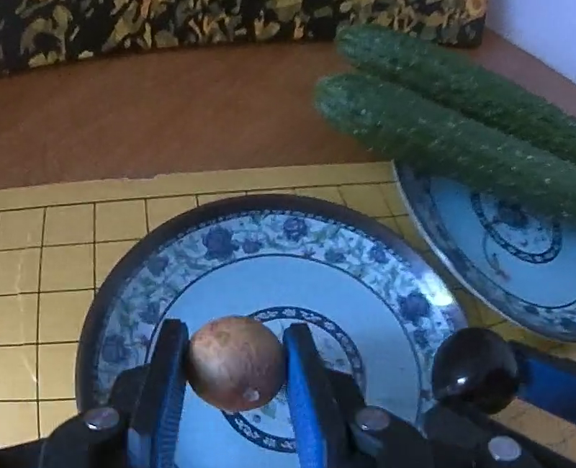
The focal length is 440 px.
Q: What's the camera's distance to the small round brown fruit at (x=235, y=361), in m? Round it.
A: 0.10 m.
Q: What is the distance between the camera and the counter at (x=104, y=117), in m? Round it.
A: Close to 0.23 m.
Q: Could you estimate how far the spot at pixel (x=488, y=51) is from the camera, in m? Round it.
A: Somewhere near 0.39 m.
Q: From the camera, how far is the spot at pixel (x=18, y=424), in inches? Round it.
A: Looks like 5 in.
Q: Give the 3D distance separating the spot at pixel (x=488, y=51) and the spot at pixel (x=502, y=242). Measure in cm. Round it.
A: Best guess: 28 cm.
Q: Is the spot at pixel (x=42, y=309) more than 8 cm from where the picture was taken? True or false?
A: True
